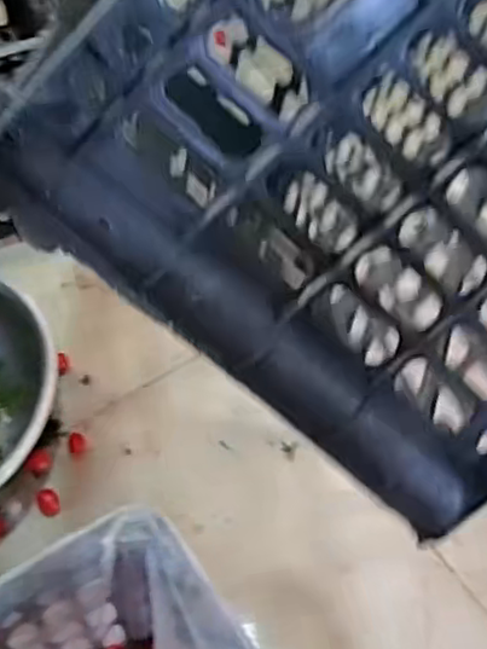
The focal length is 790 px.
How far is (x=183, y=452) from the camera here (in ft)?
2.818

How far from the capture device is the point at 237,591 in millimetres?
792

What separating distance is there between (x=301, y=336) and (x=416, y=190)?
0.263ft

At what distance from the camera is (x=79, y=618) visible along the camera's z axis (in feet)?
1.882

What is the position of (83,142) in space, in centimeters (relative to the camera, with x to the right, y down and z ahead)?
(-6.2, -7.1, 29.8)

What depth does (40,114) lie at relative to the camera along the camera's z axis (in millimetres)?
286

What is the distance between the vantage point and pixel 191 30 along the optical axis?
282 millimetres

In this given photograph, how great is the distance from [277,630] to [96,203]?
58.1cm

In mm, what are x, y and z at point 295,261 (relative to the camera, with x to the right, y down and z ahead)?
(21, -28, 340)

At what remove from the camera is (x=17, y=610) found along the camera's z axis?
52.8 centimetres

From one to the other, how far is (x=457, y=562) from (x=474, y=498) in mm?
445

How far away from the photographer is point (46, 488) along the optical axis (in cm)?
83.1

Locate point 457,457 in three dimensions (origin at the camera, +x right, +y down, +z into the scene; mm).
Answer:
(100, 62, 398)

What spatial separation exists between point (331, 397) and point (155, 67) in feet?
0.543

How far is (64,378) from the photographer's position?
903 millimetres

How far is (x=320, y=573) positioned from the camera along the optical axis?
78.5 centimetres

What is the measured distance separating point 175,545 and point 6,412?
0.408 metres
